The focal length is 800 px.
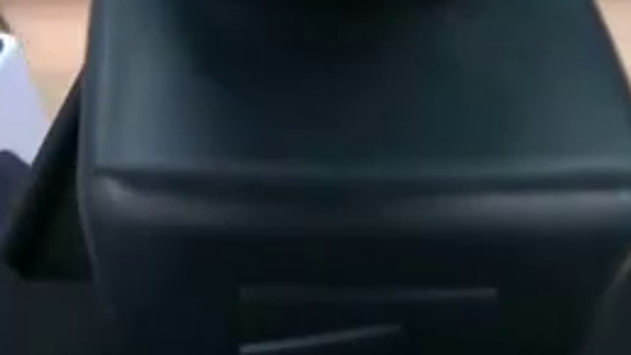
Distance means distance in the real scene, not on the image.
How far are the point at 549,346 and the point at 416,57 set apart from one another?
24 mm

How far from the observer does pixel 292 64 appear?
5.6 cm

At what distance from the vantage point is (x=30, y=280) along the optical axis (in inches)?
3.05

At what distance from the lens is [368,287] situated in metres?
0.06

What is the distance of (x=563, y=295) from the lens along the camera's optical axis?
0.06 m

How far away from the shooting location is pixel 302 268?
2.12 inches

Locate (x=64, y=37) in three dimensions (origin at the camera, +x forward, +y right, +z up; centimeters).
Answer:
(49.9, -16.3, 9.0)

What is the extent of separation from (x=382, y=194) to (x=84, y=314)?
3.7 cm

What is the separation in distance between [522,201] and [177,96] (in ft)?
0.08

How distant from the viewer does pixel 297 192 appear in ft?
0.17

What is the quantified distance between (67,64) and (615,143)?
0.46 meters

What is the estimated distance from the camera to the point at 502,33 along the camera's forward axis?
60mm

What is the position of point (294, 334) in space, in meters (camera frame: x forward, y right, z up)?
(0.059, -0.002, -0.011)

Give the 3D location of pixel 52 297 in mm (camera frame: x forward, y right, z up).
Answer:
(76, -25, -11)

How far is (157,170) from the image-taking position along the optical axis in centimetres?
5.0

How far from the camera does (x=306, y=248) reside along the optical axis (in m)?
0.05
